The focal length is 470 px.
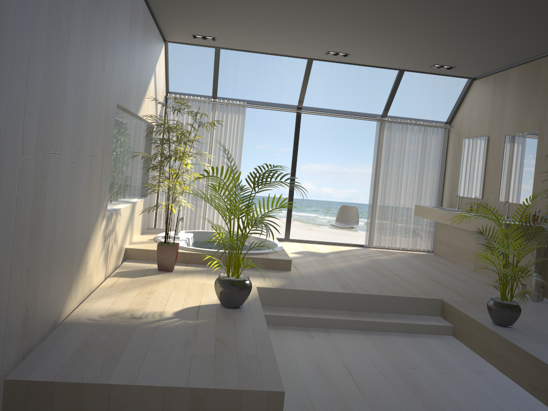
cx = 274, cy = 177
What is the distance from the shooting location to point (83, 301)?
361cm

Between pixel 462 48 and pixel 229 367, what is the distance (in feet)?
15.3

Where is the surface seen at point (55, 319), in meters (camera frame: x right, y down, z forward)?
(-1.38, 0.90, 2.99)

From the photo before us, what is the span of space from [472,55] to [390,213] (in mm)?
2751

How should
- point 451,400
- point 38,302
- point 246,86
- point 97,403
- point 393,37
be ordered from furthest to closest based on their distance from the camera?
point 246,86 > point 393,37 > point 451,400 > point 38,302 > point 97,403

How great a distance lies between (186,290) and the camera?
4.09m

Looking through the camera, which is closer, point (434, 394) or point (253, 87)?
point (434, 394)

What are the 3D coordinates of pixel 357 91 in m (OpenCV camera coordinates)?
(3.13, -3.21, 17.69)

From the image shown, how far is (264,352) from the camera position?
9.42ft

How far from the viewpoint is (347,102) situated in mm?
17728

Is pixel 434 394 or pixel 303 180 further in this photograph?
pixel 303 180

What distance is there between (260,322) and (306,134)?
1468 centimetres

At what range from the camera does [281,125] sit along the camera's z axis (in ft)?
58.3

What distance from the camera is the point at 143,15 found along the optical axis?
4.89 meters

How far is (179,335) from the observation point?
3.02 meters

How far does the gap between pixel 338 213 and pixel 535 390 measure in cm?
425

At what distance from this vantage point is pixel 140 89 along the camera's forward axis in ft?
16.8

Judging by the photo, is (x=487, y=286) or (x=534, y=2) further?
(x=487, y=286)

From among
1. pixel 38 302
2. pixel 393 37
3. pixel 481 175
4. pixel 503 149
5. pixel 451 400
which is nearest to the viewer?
pixel 38 302

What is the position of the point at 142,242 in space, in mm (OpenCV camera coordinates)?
(-1536, 761, 5538)

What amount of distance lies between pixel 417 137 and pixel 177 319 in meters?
5.46

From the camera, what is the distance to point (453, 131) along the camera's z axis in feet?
24.9

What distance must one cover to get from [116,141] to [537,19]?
162 inches
